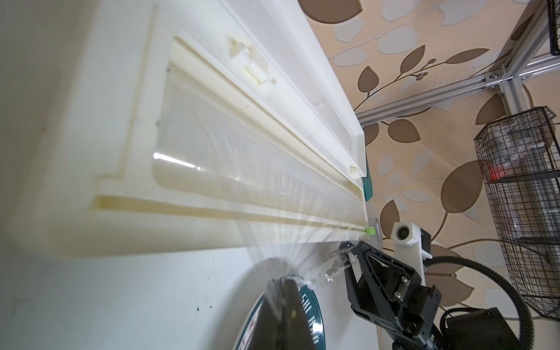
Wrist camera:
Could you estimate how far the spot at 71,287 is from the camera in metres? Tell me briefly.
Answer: Depth: 0.098 m.
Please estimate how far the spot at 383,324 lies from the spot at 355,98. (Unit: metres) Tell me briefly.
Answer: About 0.525 m apart.
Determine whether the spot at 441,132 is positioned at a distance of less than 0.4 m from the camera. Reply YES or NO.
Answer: NO
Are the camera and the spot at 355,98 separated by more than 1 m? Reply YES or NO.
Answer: NO
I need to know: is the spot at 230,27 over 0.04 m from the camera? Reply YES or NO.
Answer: YES
